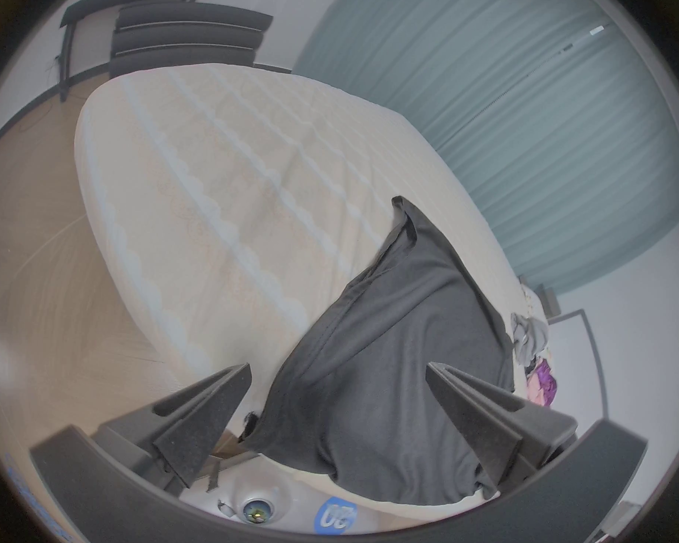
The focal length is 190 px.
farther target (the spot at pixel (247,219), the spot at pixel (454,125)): the spot at pixel (454,125)
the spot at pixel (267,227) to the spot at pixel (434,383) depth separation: 9 centimetres
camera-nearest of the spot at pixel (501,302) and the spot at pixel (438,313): the spot at pixel (438,313)
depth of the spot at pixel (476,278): 43 centimetres
